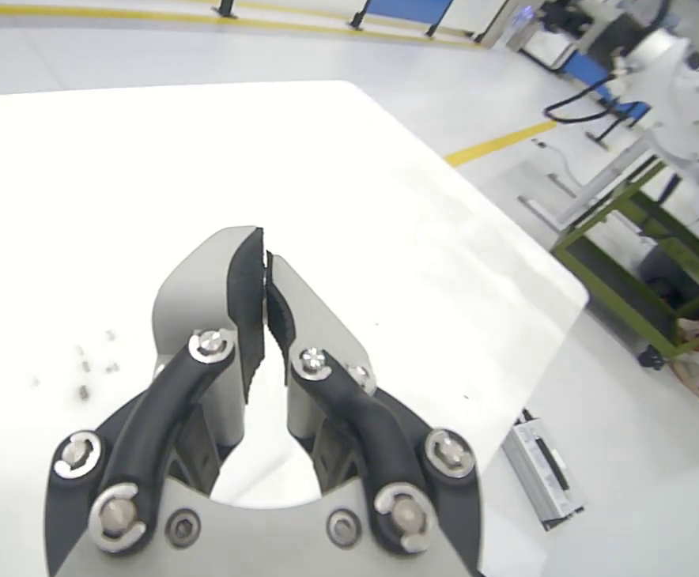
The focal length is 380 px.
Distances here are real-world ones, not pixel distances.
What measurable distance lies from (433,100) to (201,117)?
2.781 m

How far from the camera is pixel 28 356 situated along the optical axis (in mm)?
224

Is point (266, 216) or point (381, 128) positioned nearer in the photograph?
point (266, 216)

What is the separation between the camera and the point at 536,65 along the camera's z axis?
5.191 meters

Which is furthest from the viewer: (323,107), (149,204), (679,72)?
(323,107)

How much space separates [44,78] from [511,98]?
3.886m

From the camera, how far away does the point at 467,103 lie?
3127 millimetres

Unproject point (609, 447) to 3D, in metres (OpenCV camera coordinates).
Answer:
(0.922, 0.567, 1.516)

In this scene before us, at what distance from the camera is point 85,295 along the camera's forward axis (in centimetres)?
26.7

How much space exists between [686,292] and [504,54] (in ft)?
13.377

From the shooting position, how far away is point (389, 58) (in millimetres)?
3017

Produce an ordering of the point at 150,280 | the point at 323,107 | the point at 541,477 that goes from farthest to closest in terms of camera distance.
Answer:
the point at 541,477
the point at 323,107
the point at 150,280

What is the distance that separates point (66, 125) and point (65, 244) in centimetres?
17.7

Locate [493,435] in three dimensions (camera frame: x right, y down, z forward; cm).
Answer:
(13.7, 14.0, 39.9)

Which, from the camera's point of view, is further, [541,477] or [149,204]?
[541,477]

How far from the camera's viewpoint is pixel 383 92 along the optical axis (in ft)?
8.353

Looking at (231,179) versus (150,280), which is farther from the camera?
(231,179)

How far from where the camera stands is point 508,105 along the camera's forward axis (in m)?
3.600

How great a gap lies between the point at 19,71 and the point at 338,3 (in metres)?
2.670

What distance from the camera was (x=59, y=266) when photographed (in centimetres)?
26.7

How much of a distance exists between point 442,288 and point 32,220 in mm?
450

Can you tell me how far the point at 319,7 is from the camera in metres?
2.832

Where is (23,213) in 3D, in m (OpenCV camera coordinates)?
(-0.280, -0.063, 0.275)
